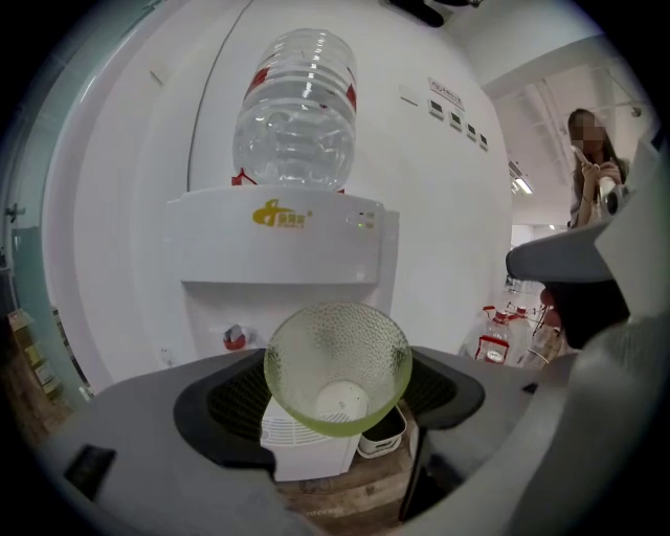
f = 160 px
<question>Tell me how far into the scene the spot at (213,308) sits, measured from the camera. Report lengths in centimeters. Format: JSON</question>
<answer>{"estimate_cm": 18.1}</answer>
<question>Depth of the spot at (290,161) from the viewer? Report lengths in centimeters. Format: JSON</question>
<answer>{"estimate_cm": 21.7}</answer>
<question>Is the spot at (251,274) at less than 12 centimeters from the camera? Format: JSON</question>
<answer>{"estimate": false}</answer>
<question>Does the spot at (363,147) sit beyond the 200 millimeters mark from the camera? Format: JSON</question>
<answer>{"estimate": true}</answer>
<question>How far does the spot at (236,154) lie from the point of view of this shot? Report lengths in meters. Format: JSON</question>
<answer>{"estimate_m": 0.209}</answer>
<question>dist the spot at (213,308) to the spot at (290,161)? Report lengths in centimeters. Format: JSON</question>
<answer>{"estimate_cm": 24.7}</answer>
